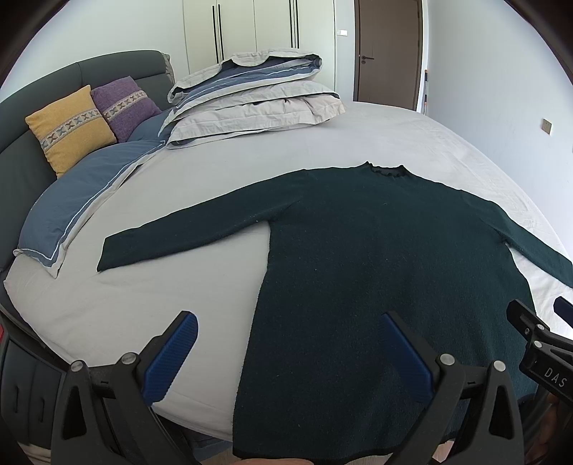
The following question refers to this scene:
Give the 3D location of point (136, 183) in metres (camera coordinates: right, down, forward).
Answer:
(-0.450, -0.188, 0.536)

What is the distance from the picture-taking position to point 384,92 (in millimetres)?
2160

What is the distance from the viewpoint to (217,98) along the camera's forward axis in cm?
66.6

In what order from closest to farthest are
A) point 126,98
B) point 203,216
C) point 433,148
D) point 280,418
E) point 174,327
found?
1. point 174,327
2. point 280,418
3. point 203,216
4. point 433,148
5. point 126,98

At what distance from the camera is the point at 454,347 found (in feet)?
0.521

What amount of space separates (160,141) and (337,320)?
925 millimetres

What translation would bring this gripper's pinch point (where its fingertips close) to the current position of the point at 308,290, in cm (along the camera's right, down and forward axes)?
(2.7, 1.9, 12.5)

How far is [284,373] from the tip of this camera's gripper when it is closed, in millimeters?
106

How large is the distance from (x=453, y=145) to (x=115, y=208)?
1.254 m

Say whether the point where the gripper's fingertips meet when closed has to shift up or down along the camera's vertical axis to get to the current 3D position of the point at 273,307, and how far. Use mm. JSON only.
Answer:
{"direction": "down", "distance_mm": 36}

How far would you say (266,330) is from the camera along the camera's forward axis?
0.224 metres

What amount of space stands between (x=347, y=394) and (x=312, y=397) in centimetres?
3.2

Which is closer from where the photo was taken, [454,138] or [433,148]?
[433,148]

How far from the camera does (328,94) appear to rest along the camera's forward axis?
663mm

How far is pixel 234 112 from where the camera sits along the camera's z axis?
0.680 metres

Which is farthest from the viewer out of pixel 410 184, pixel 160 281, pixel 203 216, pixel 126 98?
pixel 126 98

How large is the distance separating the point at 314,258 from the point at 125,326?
0.284m

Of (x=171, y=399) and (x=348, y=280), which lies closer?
(x=171, y=399)

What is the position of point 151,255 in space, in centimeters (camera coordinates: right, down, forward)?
(-22.1, 1.6, 31.3)

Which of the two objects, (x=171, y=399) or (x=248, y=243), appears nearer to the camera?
(x=171, y=399)

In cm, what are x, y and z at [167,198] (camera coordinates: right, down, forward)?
(-27.3, -10.8, 44.7)

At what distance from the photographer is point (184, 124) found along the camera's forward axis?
0.668m

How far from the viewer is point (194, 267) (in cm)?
30.3

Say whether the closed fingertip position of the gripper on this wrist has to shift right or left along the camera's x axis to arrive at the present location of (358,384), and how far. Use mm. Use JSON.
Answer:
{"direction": "right", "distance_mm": 69}

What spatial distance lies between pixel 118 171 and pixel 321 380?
2.644 ft

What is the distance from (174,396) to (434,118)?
326.4cm

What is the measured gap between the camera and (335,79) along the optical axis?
5.704 ft
